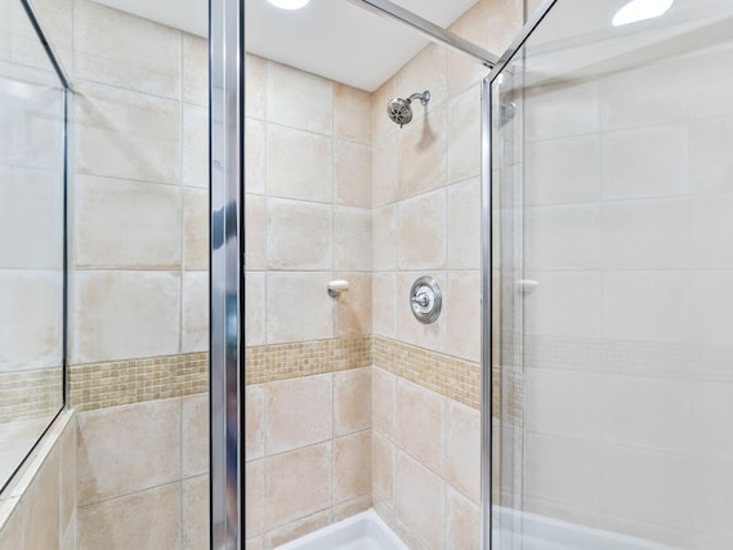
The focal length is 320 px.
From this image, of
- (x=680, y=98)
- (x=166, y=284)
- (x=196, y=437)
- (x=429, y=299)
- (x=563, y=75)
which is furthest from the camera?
(x=429, y=299)

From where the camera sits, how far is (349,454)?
57.7 inches

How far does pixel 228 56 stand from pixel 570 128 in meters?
0.66

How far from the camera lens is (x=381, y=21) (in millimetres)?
1112

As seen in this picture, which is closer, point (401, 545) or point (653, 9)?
point (653, 9)

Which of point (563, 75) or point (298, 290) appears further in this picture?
point (298, 290)

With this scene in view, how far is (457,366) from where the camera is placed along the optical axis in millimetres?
1113

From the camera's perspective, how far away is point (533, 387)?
2.47ft

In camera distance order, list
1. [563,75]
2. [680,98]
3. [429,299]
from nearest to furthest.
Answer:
[680,98] < [563,75] < [429,299]

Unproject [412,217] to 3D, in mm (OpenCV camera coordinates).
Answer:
(191, -237, 1310)

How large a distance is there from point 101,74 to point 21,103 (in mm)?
334

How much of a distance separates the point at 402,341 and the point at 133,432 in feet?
3.19

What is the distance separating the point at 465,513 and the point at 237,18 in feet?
4.80

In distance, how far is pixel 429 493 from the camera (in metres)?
1.22

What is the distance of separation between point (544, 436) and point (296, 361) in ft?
3.07

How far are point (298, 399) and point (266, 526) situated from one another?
0.49 meters

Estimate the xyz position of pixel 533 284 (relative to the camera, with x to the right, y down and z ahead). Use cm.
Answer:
(40, 2, 77)

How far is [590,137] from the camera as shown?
593mm

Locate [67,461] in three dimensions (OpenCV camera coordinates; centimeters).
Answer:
(-83, 52, 89)

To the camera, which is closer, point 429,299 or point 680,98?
point 680,98

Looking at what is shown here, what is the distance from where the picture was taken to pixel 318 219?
1382mm

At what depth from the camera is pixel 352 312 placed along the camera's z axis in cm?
147

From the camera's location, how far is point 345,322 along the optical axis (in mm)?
1460
